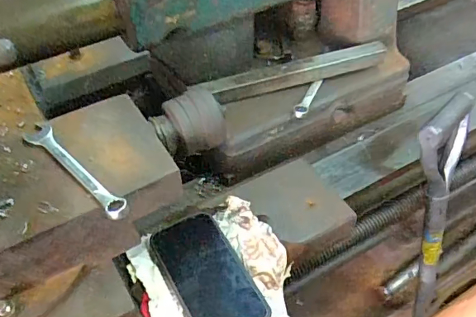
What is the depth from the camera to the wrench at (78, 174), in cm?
45.3
